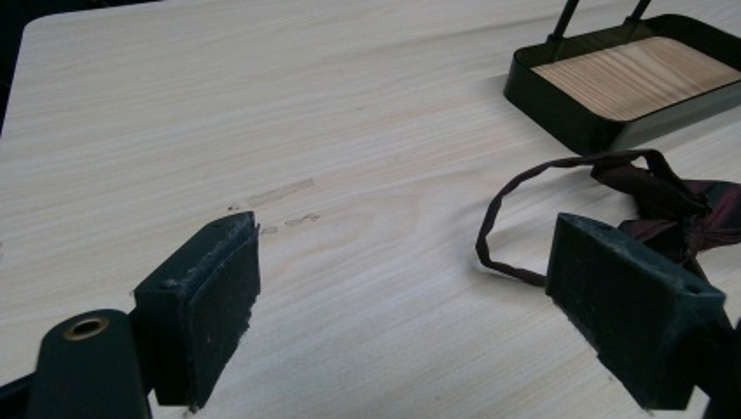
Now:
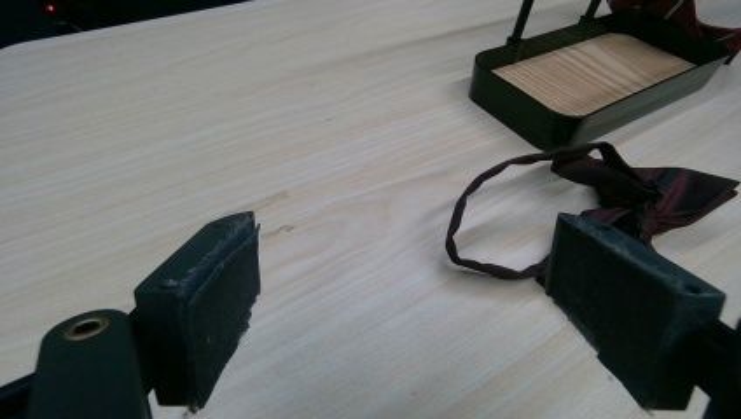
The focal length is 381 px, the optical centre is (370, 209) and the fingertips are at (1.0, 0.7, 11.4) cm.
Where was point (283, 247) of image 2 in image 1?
[308, 236]
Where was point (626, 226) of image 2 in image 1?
[669, 239]
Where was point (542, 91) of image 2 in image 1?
[582, 93]
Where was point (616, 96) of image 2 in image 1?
[660, 103]
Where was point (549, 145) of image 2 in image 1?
[587, 150]
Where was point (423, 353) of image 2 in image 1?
[448, 356]
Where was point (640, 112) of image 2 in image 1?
[686, 121]
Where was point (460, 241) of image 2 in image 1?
[492, 243]
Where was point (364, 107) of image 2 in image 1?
[395, 98]
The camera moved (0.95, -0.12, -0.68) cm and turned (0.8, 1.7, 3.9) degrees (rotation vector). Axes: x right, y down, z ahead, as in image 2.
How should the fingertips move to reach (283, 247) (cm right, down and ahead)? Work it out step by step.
In image 1: (308, 236)
Lens distortion: small
Corrected for the turn = (308, 236) rotated by (-0.8, -1.7, -3.9) degrees = (298, 246)
Shift in x = 298 - 283 = 15 px
Pixels from centre = 298 - 370 = -72 px
Depth = (focal length * move right - pixels from centre * move ahead) / shift = (381 * 0.95 - (-72) * (-0.68)) / 15 = (361.95 - 48.96) / 15 = 312.99 / 15 = 20.9 cm
Right of the camera = (x - centre x) * depth / focal length = (283 - 370) * 20.9 / 381 = -4.8 cm
Down from the camera = (y - centre y) * depth / focal length = (247 - 209) * 20.9 / 381 = 2.1 cm
Offset = (right, down, depth) - fingertips = (-4.8, 2.1, 20.9) - (1.0, 0.7, 11.4) = (-5.8, 1.4, 9.5) cm
Between the fingers? no
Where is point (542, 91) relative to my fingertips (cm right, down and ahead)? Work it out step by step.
In image 1: (582, 93)
Lens distortion: small
Corrected for the turn = (582, 93) rotated by (-0.8, -1.7, -3.9) degrees = (559, 87)
Shift in x = 559 - 542 = 17 px
Pixels from centre = 559 - 370 = 189 px
Depth = (focal length * move right - pixels from centre * move ahead) / shift = (381 * 0.95 - 189 * (-0.68)) / 17 = (361.95 - (-128.52)) / 17 = 490.47 / 17 = 28.9 cm
Right of the camera = (x - centre x) * depth / focal length = (542 - 370) * 28.9 / 381 = 13.0 cm
Down from the camera = (y - centre y) * depth / focal length = (91 - 209) * 28.9 / 381 = -9.0 cm
Offset = (right, down, depth) - fingertips = (13.0, -9.0, 28.9) - (1.0, 0.7, 11.4) = (12.0, -9.7, 17.5) cm
Between the fingers? no
